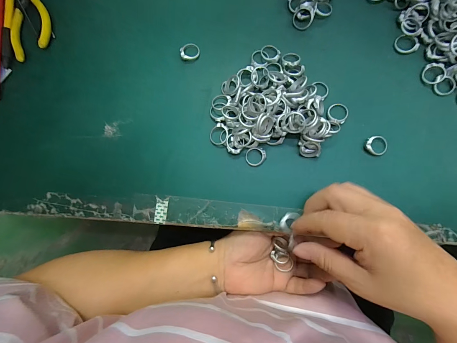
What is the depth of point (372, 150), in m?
0.25
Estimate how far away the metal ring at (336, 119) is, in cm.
25.8
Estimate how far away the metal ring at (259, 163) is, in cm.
26.1
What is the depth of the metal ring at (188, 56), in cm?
28.0
